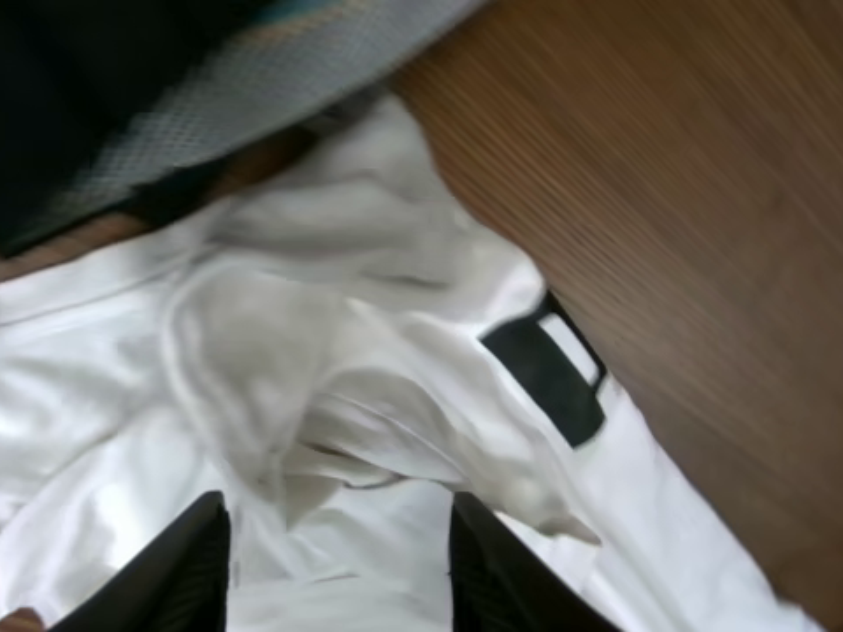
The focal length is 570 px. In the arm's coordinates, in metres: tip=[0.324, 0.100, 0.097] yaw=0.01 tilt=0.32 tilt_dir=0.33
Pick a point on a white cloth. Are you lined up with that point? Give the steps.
White cloth: at (246, 359)
Where the gripper would land: (247, 315)
Error right in the image ~ -0.001 m
Error up in the image ~ -0.015 m
Image right, in the arm's axes = (cos(yaw), sin(yaw)) = (cos(0.01), sin(0.01)) = (1.000, 0.010)
Image up, in the arm's axes = (-sin(yaw), cos(yaw)) = (-0.010, 1.000)
Move = error right * image right + error up * image up = -0.001 * (1.000, 0.010) + (-0.015) * (-0.010, 1.000) = (-0.001, -0.015) m
Target = tip + move = (0.324, 0.100) + (-0.001, -0.015) = (0.323, 0.085) m
Length of the move = sqrt((-0.001)**2 + (-0.015)**2) = 0.015 m
Lined up (within 0.02 m)? 0.015 < 0.02, so yes
